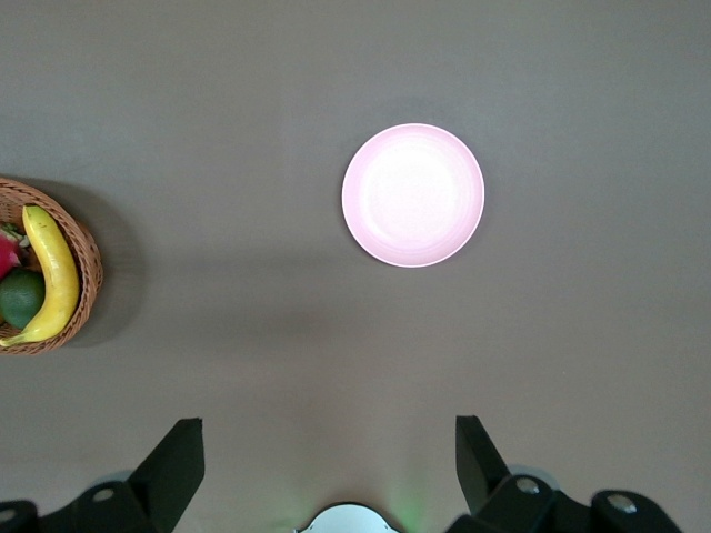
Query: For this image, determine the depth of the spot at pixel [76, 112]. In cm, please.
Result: approximately 60 cm
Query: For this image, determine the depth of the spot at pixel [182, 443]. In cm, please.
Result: approximately 13 cm
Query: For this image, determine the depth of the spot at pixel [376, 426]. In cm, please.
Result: approximately 69 cm
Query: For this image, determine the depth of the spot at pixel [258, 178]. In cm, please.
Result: approximately 61 cm
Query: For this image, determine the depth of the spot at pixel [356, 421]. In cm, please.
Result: approximately 69 cm
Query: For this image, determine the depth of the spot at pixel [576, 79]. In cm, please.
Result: approximately 58 cm
